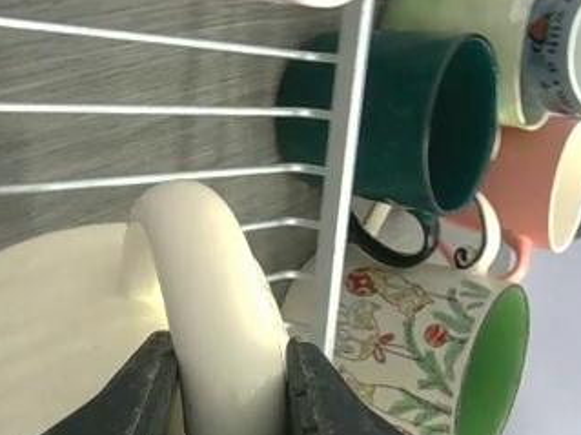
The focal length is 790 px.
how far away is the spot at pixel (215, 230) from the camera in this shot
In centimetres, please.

Approx. 13.7 cm.

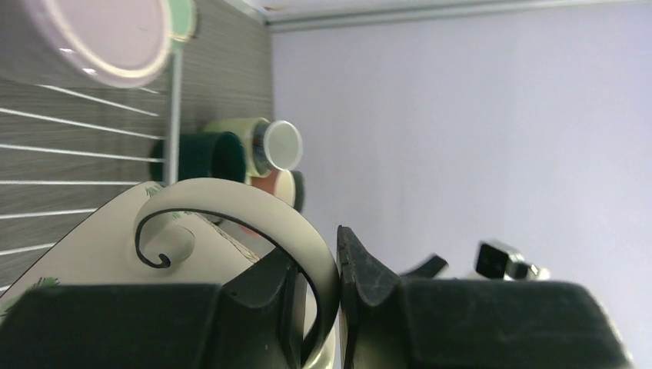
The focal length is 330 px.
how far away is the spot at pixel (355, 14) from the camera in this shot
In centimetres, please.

Approx. 68.8 cm.

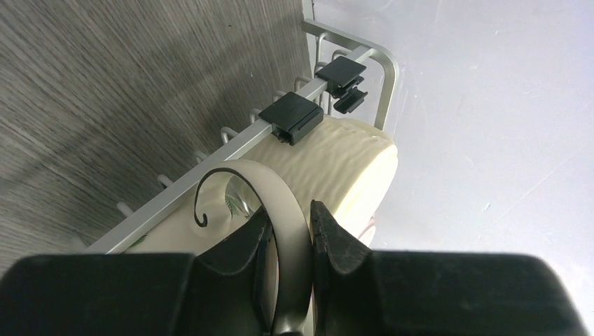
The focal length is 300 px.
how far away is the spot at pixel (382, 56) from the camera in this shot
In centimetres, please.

Approx. 23.5 cm.

